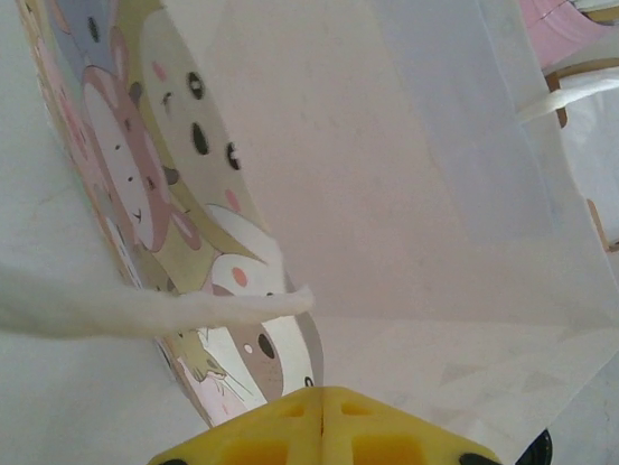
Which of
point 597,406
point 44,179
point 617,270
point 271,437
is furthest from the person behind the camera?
point 617,270

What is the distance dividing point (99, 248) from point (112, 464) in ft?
0.493

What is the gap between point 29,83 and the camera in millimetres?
316

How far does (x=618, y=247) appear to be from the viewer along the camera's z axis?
499mm

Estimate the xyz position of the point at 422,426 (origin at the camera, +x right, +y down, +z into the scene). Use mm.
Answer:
(19, 32, 71)

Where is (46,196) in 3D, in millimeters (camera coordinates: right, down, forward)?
(-184, -25, 309)

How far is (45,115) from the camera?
0.316 m

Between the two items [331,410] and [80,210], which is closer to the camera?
[331,410]

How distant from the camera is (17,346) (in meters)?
0.287

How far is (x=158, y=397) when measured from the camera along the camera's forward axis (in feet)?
1.037

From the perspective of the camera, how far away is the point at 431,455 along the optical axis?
0.063 m

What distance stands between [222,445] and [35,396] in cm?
28.6

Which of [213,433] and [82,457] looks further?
[82,457]

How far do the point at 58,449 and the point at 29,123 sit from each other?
22.4 cm

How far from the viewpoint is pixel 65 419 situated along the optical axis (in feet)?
0.956

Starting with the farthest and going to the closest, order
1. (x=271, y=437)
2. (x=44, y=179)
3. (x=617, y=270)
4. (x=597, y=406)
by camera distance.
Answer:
(x=617, y=270) > (x=597, y=406) > (x=44, y=179) > (x=271, y=437)

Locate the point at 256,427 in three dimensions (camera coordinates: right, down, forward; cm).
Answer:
(-0.9, 3.3, 7.2)

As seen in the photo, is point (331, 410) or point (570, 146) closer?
point (331, 410)

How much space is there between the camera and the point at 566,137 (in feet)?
1.665

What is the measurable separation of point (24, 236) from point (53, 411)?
11.9cm

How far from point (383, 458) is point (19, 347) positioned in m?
0.300

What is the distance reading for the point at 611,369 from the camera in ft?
1.691

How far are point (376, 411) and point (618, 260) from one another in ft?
2.003
